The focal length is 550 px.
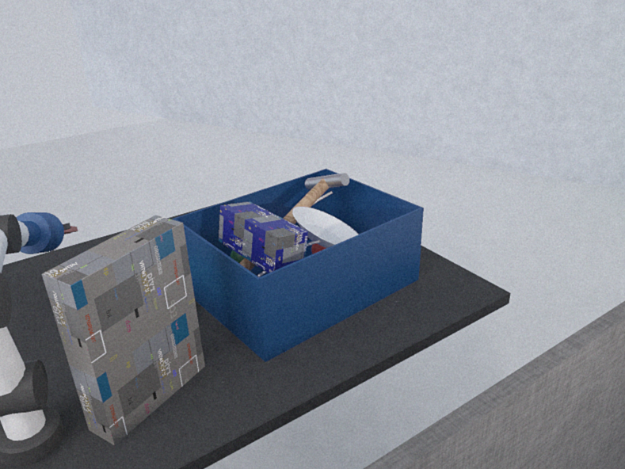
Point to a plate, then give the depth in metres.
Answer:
(322,226), 1.136 metres

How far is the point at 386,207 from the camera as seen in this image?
3.872 feet

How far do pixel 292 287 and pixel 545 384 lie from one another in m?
0.465

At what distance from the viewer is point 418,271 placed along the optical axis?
1169 mm

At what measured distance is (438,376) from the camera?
6.947 feet

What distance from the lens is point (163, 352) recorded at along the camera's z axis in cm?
85.3

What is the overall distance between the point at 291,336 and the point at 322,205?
0.442 m

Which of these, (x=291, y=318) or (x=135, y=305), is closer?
(x=135, y=305)

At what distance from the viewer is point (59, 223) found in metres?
1.108

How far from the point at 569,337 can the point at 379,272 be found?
1.639ft

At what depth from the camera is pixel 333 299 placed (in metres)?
1.019

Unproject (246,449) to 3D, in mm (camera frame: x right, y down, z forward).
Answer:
(-219, 717, 1837)

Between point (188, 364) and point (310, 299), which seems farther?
point (310, 299)

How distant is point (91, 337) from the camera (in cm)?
72.4

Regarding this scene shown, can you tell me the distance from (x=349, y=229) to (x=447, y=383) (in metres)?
1.184

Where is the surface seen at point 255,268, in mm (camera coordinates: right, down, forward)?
(-128, 76, 1235)

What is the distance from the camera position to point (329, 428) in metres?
1.905

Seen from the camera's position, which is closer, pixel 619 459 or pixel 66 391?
pixel 619 459

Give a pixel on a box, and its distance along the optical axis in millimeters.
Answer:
(127, 324), 775 millimeters
